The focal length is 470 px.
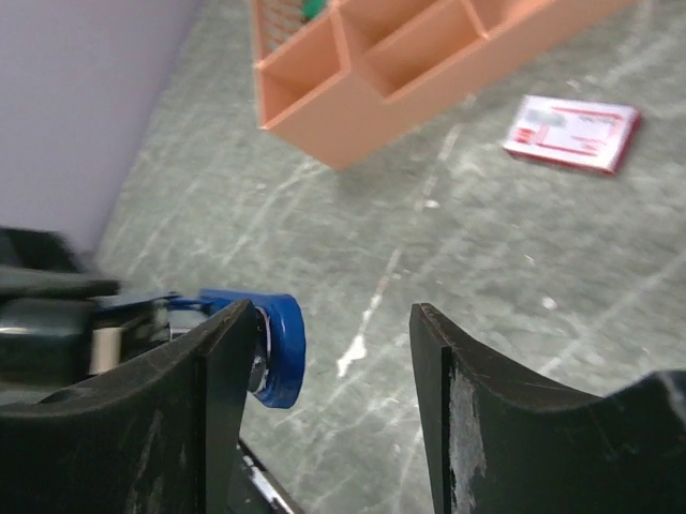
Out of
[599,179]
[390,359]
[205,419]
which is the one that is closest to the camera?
[205,419]

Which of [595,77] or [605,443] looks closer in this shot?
[605,443]

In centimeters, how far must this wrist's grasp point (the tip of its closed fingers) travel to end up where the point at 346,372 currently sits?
22.3

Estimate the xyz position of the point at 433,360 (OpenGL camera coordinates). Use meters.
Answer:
(0.021, -0.024, -0.106)

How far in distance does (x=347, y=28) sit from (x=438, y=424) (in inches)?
11.88

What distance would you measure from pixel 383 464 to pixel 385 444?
1.3 cm

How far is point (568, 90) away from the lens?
300mm

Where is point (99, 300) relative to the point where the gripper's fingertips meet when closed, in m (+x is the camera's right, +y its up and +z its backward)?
(-0.075, 0.004, -0.001)

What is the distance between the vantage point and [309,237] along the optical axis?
42.0cm

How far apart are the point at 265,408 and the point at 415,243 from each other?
196 mm

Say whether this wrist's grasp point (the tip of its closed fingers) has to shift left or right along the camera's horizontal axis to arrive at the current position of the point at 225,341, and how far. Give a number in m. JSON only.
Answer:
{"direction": "left", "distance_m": 0.026}

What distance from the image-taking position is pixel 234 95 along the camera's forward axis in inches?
21.83

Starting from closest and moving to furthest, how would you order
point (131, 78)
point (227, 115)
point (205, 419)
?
1. point (205, 419)
2. point (227, 115)
3. point (131, 78)

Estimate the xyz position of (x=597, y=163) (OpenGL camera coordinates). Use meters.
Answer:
(0.149, 0.055, -0.268)

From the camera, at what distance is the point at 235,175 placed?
0.52m

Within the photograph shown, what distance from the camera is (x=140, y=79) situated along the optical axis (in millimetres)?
679

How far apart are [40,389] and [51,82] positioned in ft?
2.02

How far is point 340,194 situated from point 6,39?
485 mm

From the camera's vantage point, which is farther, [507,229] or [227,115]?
[227,115]

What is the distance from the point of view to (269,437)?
0.40 metres

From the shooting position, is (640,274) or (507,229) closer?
(640,274)

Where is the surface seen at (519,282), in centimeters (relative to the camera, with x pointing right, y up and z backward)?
(11.1, -1.6, -29.2)

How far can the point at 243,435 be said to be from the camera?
1.366 feet

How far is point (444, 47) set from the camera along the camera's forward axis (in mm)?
331

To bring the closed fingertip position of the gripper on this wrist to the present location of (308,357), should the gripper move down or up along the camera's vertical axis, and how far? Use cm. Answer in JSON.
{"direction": "down", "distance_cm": 6.6}

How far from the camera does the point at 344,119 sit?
35.1cm

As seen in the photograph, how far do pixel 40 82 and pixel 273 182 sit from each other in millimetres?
381
